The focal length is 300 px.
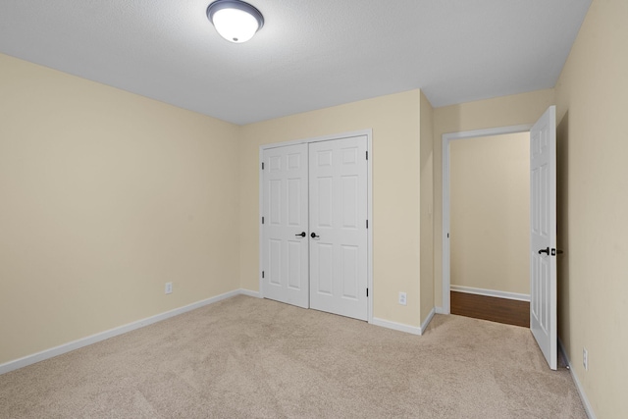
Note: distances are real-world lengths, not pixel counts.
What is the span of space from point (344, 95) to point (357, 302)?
2.28 metres

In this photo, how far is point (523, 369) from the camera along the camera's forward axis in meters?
2.36

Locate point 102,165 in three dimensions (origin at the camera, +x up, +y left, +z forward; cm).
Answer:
(42, 203, 292)

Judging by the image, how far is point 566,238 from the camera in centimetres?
242

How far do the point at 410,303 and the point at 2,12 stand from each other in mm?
3804

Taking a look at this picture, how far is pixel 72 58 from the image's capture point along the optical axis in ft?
7.89

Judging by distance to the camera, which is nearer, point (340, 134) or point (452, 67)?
point (452, 67)

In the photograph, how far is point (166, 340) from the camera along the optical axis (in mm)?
2908

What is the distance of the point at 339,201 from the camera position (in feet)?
11.7

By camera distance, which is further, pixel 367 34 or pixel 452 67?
pixel 452 67

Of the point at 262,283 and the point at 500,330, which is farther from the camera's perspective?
the point at 262,283

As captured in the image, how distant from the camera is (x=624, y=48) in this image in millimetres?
1408

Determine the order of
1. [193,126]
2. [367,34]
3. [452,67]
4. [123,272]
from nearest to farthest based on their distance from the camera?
[367,34]
[452,67]
[123,272]
[193,126]

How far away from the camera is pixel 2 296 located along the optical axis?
2326 millimetres

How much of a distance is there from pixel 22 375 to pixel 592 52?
4.48 m

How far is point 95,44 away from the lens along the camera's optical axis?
7.22 feet

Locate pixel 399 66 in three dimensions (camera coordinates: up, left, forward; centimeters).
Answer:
(120, -72, 255)

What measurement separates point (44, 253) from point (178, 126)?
1.84 m

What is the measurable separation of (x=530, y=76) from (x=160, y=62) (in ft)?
10.4

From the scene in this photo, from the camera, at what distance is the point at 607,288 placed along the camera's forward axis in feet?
5.22

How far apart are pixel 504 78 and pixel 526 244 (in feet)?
8.17

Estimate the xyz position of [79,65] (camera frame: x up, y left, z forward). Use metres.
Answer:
(1.20, 1.94, 2.52)

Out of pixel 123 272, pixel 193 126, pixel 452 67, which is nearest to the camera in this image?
pixel 452 67
